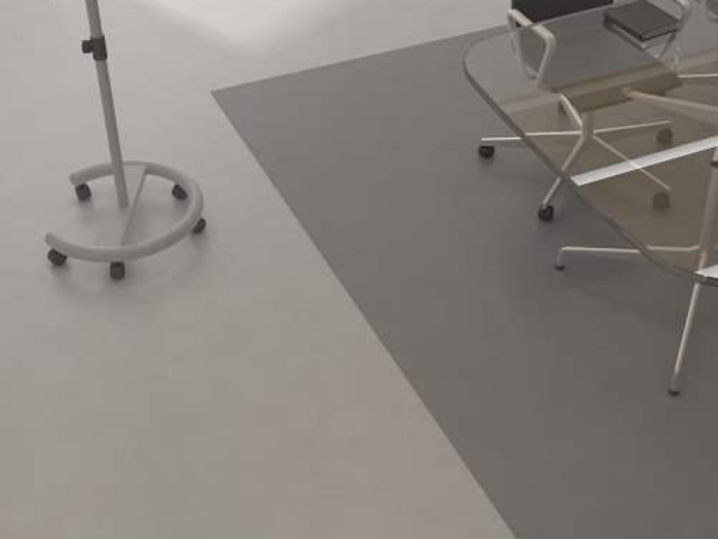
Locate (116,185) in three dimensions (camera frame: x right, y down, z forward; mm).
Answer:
(-791, -277, 4227)

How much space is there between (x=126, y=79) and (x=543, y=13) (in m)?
1.76

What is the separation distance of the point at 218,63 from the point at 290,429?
83.1 inches

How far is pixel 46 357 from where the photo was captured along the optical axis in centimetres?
387

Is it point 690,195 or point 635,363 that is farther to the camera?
point 635,363

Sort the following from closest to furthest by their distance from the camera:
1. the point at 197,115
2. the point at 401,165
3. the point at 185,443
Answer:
the point at 185,443 → the point at 401,165 → the point at 197,115

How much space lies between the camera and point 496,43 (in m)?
3.85

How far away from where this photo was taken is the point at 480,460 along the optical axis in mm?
3492

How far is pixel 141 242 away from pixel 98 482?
35.9 inches

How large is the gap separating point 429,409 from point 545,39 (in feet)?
3.91

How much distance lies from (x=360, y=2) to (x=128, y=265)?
6.62 ft

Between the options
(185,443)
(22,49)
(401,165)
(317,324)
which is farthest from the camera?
(22,49)

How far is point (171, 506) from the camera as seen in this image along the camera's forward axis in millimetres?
3408

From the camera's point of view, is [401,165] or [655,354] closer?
[655,354]

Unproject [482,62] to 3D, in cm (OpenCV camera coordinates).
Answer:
(37, -62, 376)

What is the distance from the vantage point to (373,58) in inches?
207

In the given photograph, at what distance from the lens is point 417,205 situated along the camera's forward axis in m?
4.43

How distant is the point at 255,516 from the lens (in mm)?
3372

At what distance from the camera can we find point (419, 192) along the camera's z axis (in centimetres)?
449

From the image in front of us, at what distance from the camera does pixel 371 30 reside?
17.9 ft

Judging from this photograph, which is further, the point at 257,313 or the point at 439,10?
the point at 439,10

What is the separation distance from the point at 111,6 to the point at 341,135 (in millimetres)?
1493

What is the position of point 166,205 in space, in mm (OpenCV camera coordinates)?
(-664, -224, 4465)
